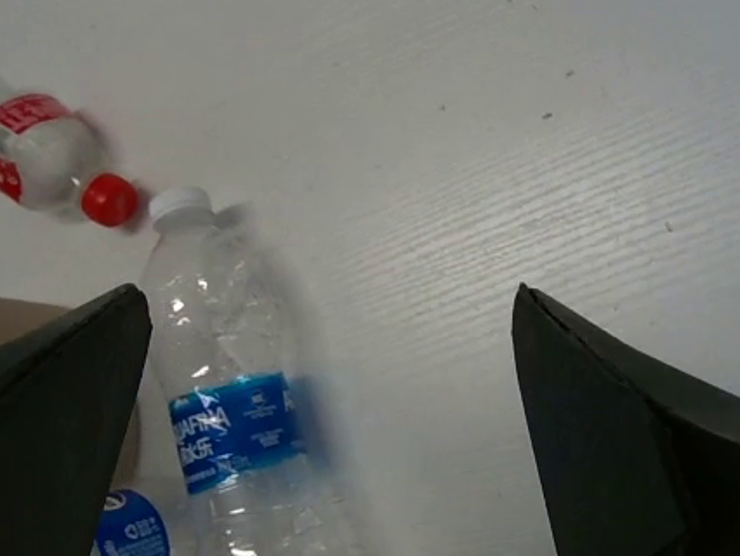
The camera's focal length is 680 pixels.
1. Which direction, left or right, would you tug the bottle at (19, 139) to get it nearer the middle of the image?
Right.
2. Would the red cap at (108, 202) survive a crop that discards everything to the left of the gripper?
No.
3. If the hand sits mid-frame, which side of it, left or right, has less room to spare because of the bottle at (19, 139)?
Left.
